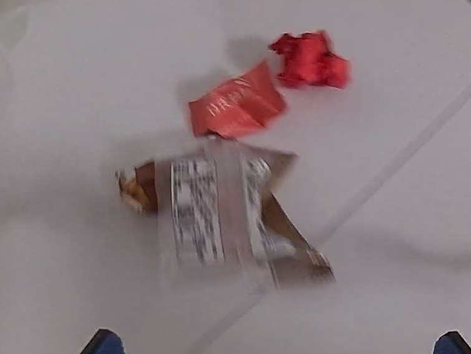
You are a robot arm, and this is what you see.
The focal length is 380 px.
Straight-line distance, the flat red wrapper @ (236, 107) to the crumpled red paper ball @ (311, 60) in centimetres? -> 6.8
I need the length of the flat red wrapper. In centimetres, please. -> 7.2
